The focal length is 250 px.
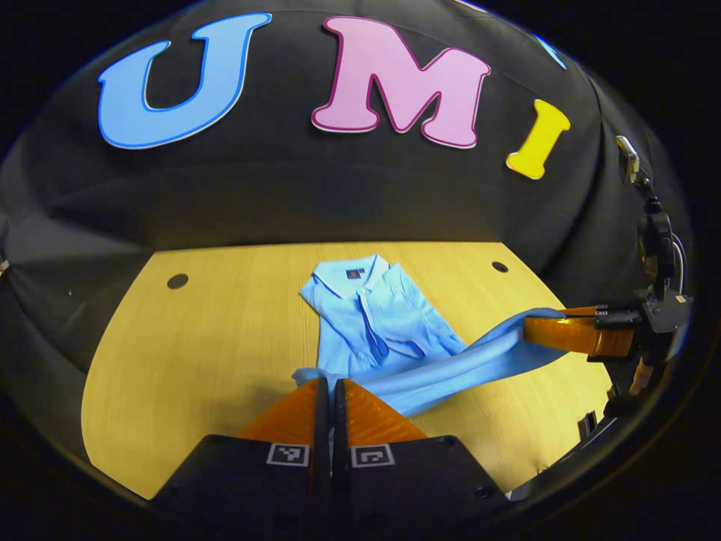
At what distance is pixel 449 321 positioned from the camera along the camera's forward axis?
0.421 meters

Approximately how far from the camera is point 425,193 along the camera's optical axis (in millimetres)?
495

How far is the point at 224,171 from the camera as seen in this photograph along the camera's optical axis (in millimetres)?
347

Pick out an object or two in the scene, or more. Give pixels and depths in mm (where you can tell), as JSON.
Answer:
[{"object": "wooden table", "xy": [200, 353], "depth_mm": 295}, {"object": "light blue polo shirt", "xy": [379, 322], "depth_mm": 398}, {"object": "cable", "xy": [680, 255]}, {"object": "black cloth wall", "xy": [275, 204], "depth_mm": 444}]

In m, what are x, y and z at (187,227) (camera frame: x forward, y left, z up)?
(0.432, 0.381, 0.113)

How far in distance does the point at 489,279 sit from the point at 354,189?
402 mm

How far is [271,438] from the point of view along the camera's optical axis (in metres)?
0.066

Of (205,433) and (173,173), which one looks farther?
(173,173)

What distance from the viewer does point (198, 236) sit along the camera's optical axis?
1.525 ft

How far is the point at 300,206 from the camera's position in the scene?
1.521ft

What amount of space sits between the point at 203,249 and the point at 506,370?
649 millimetres

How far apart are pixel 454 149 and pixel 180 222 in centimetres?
60.4

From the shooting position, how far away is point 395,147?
1.280ft

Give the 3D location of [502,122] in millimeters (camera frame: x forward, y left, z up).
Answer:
(361, -324, 370)

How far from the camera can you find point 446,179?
0.473m

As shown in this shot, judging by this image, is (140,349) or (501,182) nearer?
(140,349)

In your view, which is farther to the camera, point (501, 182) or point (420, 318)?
point (501, 182)

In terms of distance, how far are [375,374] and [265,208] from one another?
398 millimetres
